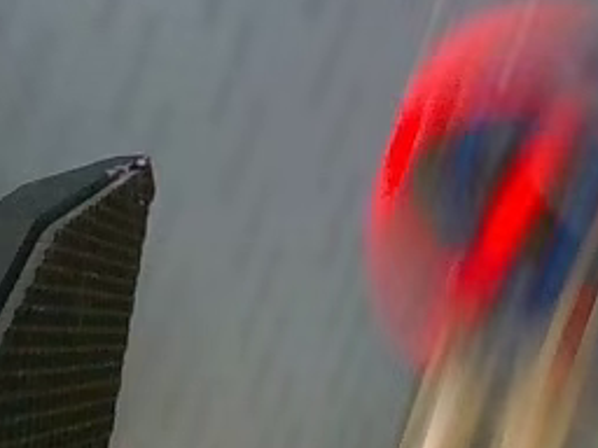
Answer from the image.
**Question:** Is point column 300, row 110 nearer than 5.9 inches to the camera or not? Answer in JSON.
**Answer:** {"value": false}

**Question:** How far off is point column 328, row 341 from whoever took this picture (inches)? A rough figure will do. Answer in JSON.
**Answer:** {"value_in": 12}

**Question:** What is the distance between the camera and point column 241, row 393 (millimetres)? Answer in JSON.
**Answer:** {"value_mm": 318}

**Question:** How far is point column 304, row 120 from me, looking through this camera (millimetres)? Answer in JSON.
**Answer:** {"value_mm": 250}

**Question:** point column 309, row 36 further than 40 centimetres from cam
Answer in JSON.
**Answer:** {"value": false}

